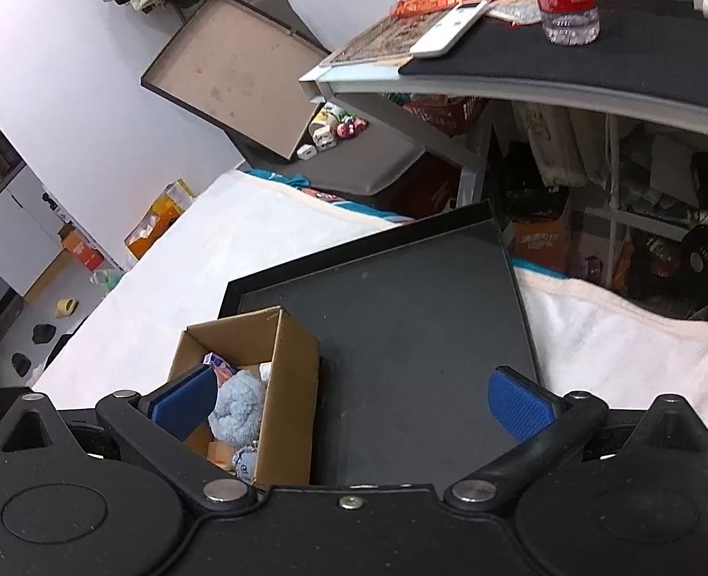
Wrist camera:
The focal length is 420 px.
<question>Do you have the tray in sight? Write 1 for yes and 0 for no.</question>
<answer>1</answer>
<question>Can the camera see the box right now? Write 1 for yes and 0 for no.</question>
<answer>1</answer>
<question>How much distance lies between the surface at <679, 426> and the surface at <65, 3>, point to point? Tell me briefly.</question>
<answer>Roughly 193.6 centimetres.</answer>
